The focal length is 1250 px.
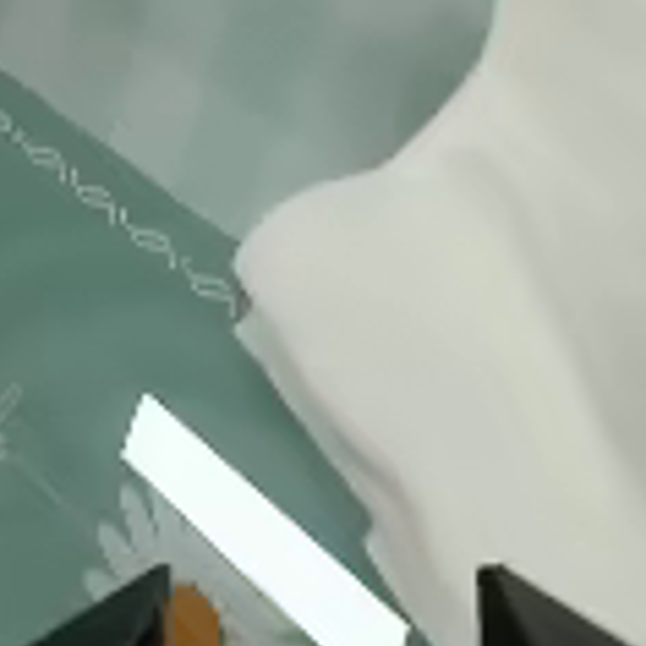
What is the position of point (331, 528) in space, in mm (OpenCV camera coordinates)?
(3, 64, 388)

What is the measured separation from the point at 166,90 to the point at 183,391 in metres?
0.10

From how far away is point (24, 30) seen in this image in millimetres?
485

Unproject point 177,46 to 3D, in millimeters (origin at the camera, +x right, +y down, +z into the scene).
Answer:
(-49, -93, 424)

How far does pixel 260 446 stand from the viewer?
408 mm

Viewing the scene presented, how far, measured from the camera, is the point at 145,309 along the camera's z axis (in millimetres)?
444

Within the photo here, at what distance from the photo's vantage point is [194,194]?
0.42 meters

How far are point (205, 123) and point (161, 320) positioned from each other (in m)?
0.07

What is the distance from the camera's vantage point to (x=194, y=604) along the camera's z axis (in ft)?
1.43

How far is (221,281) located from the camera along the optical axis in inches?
16.36

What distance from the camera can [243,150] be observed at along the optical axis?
404 mm

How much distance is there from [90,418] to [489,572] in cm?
30.0

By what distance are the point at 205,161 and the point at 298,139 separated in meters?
0.04

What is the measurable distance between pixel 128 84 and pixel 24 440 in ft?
0.50

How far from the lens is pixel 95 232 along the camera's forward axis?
18.15 inches

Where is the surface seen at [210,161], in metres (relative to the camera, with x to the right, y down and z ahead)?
(-0.037, -0.053, 0.415)

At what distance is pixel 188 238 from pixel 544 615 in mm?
274

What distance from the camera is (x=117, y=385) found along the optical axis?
0.46m
